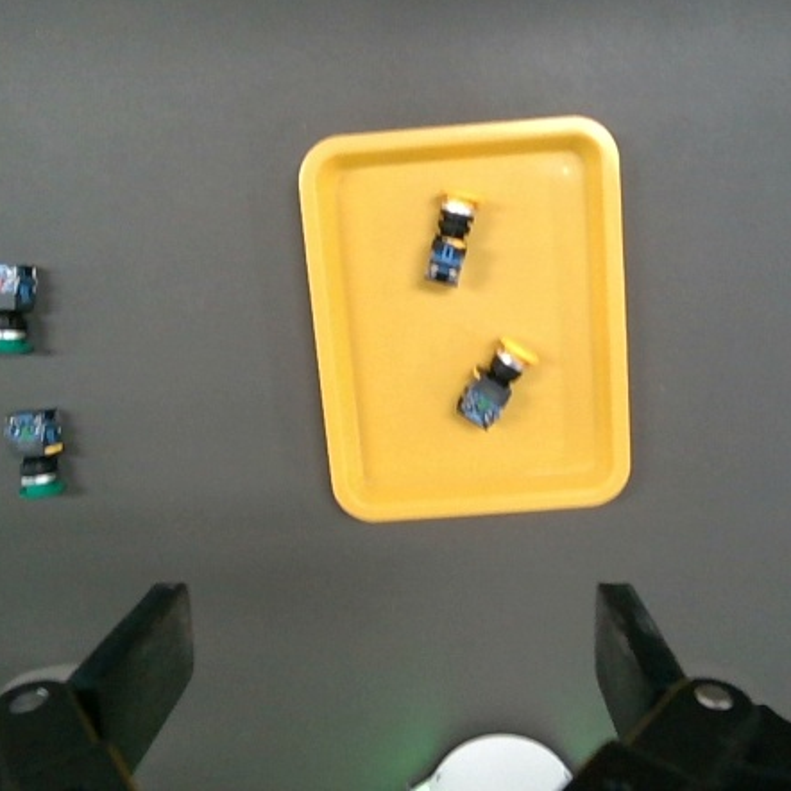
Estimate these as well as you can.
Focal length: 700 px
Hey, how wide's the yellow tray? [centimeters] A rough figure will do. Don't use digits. twenty-six centimetres
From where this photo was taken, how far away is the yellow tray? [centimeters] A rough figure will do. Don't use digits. sixty-two centimetres
